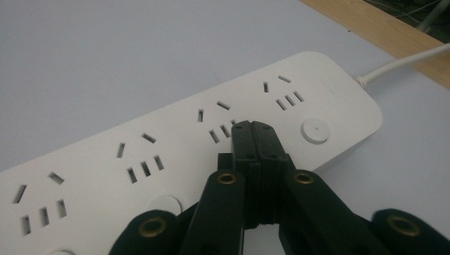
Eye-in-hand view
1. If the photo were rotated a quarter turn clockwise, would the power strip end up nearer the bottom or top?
Top
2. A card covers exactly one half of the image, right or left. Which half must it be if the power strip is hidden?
Left
